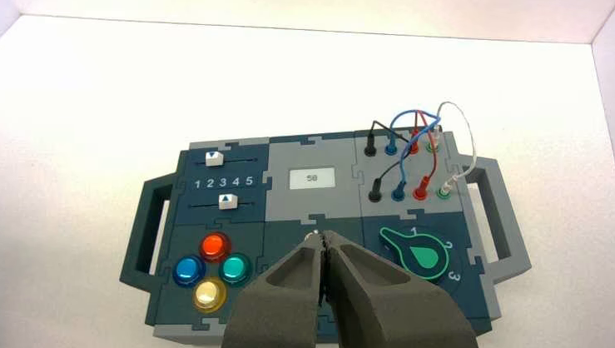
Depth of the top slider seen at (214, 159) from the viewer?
Approx. 0.396 m
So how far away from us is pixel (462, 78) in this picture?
Approx. 0.546 m
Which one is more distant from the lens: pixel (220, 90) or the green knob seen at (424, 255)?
Pixel (220, 90)
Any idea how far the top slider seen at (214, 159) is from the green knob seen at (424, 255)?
Approx. 0.240 m
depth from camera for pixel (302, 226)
Approx. 0.357 m
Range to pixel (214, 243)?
Approx. 0.348 m
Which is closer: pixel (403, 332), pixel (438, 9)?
Pixel (403, 332)
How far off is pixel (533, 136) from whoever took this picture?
Approx. 0.480 m
